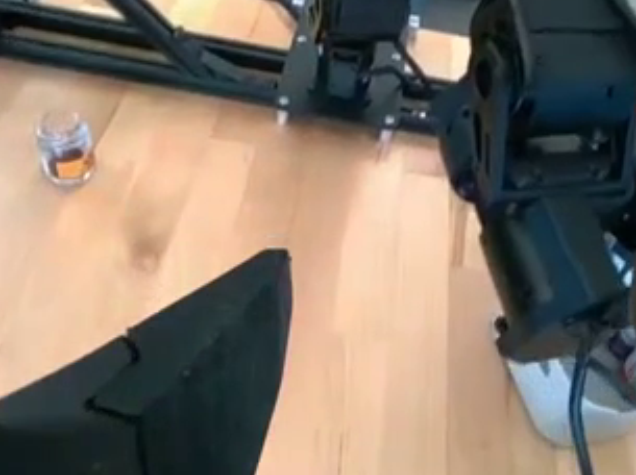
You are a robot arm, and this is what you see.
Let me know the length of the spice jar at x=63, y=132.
6.2 cm
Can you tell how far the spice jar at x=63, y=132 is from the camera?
55.1 cm
